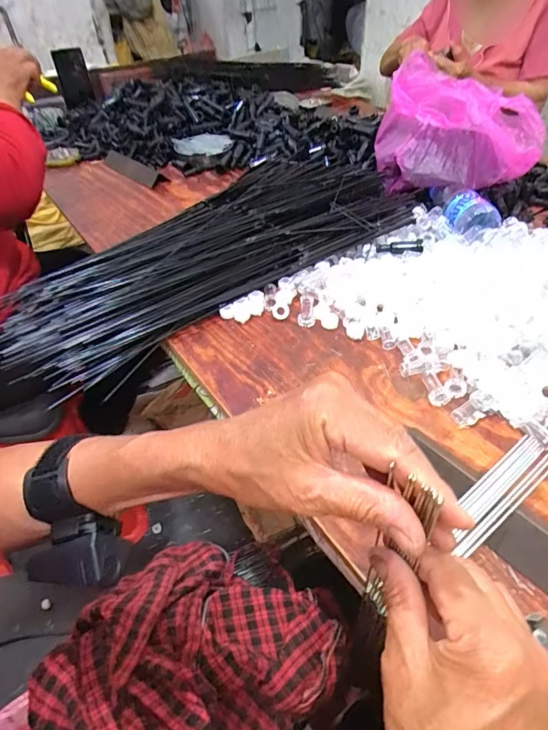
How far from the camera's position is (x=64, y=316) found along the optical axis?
1.809ft

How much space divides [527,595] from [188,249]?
54.2 centimetres

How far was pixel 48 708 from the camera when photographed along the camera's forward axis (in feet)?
1.11

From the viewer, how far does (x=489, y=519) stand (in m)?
0.35

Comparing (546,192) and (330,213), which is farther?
(546,192)

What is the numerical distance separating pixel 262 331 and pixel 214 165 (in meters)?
0.54

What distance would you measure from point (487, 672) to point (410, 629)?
4.1cm

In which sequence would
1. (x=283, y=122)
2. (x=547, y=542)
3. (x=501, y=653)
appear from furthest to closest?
1. (x=283, y=122)
2. (x=547, y=542)
3. (x=501, y=653)

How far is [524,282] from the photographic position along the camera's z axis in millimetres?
551

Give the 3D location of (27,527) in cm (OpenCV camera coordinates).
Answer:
(-17.0, 11.3, 30.6)

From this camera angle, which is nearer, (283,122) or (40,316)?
(40,316)

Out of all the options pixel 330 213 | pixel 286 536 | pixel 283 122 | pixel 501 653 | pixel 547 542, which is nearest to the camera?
pixel 501 653

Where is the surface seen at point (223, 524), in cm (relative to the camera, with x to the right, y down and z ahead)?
(-13.5, 42.5, 117.8)

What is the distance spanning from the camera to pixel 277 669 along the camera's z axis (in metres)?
0.42

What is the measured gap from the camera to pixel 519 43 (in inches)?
44.13

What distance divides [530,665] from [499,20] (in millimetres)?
1479

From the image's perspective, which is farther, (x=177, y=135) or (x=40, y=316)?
(x=177, y=135)

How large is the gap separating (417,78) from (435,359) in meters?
0.52

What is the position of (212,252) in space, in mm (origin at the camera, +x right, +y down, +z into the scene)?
(-86, -158, 619)

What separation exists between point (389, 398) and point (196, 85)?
3.331 feet

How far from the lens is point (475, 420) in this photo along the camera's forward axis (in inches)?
17.76

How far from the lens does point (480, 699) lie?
187mm

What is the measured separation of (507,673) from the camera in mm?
188
